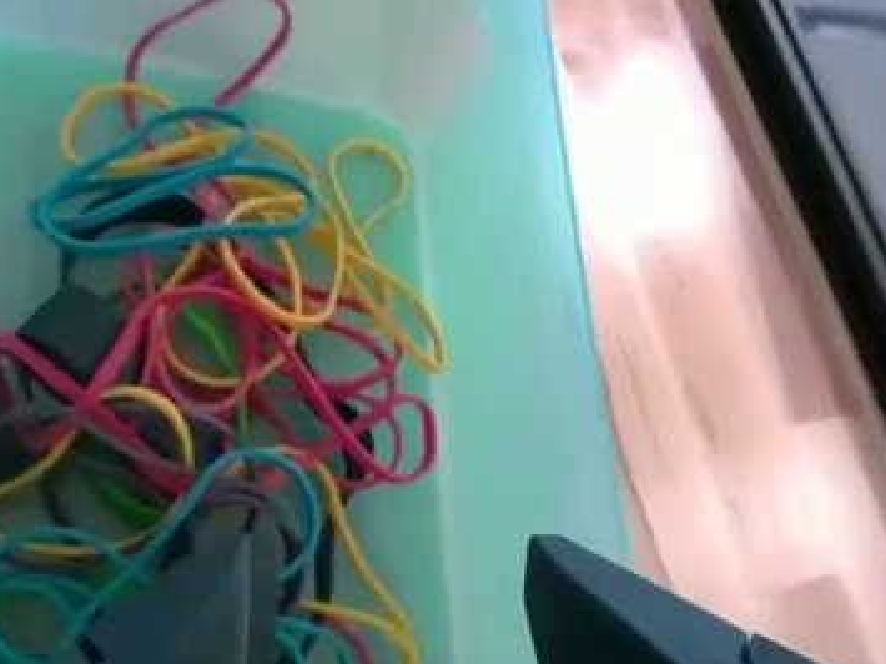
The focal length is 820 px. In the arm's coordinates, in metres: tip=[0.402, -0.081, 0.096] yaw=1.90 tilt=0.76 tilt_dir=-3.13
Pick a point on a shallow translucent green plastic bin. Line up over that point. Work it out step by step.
Shallow translucent green plastic bin: at (430, 61)
Spot straight below the gripper: (266, 648)
Offset right in the picture ≈ 0.046 m
Offset up in the picture ≈ 0.182 m
Picture right, in the arm's axes = (cos(yaw), sin(yaw)) = (cos(1.90), sin(1.90)) = (-0.323, 0.946)
Picture up, in the arm's axes = (-sin(yaw), cos(yaw)) = (-0.946, -0.323)
Move = offset right × picture right + offset up × picture up = 0.046 × (-0.323, 0.946) + 0.182 × (-0.946, -0.323) = (-0.187, -0.015) m
New position = tip + move = (0.402, -0.081) + (-0.187, -0.015) = (0.215, -0.096) m
Length of the move = √((-0.187)² + (-0.015)²) = 0.188 m
Lined up to begin with (within 0.02 m)? 0.188 ≥ 0.02, so no
